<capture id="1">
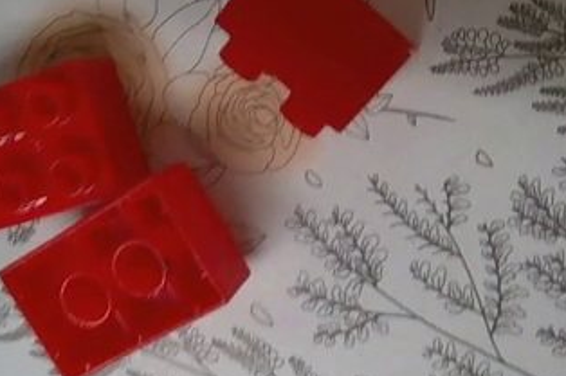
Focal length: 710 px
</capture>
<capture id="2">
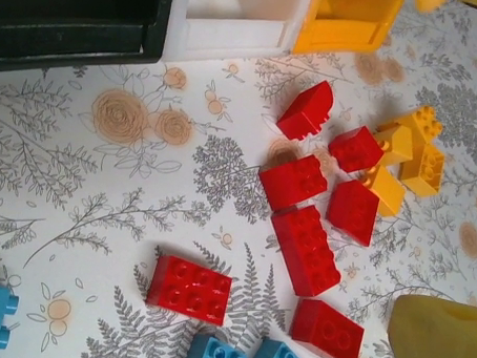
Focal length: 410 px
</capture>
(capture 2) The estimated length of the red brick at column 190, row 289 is 5.1 centimetres.
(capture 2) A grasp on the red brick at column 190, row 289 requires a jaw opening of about 3.1 centimetres.
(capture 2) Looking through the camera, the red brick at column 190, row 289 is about 25.5 centimetres away.
